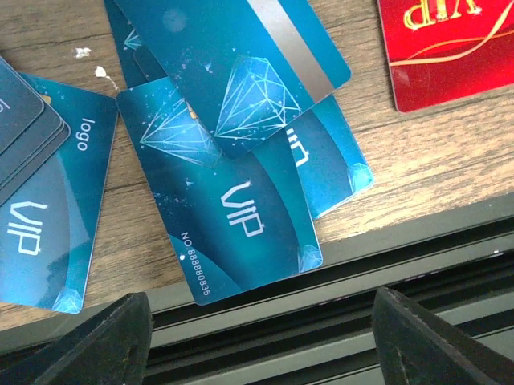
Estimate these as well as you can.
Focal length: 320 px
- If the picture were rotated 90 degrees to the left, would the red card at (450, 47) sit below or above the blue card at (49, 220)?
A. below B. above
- B.
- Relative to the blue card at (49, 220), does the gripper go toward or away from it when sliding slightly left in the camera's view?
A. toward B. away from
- A.
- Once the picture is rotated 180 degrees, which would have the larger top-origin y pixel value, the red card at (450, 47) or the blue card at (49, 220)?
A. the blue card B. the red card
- B.
